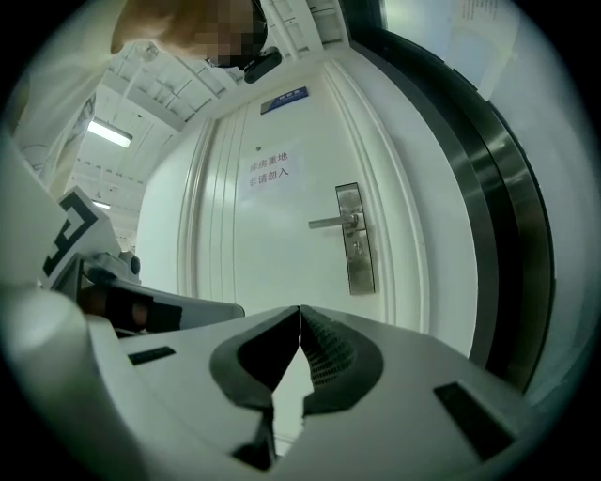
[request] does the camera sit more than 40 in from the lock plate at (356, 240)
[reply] no
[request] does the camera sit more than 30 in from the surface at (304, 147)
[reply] no
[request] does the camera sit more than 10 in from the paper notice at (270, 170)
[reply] yes
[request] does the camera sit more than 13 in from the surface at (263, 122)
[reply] yes
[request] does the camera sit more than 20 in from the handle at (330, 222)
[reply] no
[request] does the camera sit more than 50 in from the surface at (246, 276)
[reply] no
